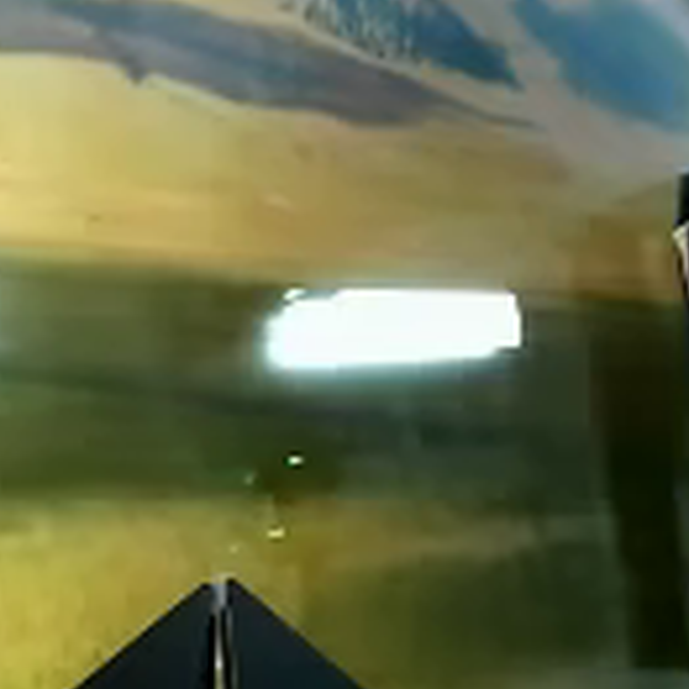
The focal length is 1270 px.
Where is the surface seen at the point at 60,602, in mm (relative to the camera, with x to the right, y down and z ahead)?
(-109, 100, 477)

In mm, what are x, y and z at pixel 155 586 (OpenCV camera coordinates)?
(-78, 100, 513)

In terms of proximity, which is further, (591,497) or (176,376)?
(591,497)

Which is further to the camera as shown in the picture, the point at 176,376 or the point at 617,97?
the point at 617,97

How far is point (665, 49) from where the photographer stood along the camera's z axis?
36.49 inches

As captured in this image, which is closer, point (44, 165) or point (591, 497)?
point (44, 165)

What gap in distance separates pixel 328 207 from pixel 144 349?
0.483 ft

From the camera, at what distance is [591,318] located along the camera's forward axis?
80.3cm

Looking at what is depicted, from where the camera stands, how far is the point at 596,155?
83.7 cm

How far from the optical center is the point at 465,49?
749mm

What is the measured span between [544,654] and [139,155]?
14.43 inches

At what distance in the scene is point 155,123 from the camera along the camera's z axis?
55.7cm

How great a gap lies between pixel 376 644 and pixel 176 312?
19.3 centimetres

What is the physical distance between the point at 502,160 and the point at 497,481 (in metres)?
0.190

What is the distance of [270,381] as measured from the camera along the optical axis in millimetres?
584

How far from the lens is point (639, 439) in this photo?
2.704ft

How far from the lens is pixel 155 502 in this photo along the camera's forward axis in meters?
0.520

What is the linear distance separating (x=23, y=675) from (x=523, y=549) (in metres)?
0.336

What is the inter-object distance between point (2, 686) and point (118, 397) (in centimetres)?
12.7

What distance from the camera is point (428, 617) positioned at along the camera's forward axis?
643 millimetres

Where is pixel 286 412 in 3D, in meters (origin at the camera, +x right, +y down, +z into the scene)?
(-0.027, 0.032, 0.589)
